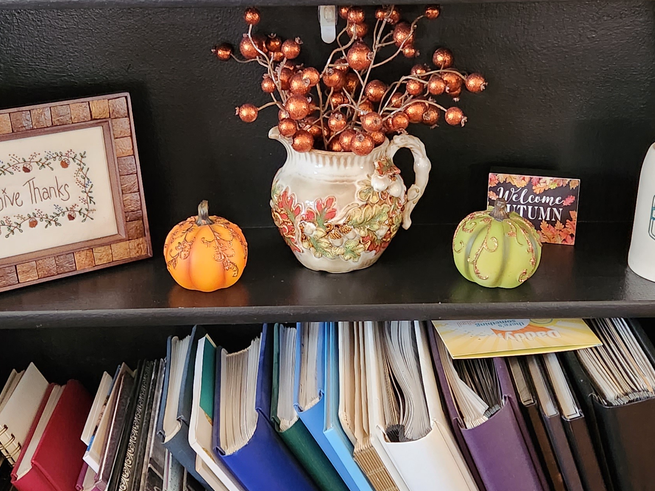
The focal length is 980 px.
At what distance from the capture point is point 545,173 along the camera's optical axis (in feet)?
3.97

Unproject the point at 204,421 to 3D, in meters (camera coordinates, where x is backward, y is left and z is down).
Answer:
(-1.10, 0.14, 0.19)

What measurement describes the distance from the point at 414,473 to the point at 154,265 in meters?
0.40

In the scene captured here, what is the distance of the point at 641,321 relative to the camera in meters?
1.27

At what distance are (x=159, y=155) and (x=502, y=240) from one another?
17.9 inches

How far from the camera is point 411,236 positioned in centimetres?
126

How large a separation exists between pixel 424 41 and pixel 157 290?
0.44 m

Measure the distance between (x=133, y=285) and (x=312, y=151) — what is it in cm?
26

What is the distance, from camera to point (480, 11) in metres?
1.19

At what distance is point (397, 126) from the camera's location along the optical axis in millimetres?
1114

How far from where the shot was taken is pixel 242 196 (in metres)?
1.27

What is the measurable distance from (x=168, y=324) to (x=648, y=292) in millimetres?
558

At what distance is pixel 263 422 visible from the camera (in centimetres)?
107

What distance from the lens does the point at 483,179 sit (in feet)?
4.14

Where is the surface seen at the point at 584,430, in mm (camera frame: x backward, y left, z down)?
(-1059, -275, 198)

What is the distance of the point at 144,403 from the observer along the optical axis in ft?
4.09

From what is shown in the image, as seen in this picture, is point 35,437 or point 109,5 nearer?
point 109,5

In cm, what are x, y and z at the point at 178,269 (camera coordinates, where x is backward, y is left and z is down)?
(-110, 17, 3)

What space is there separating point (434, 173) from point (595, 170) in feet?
0.68
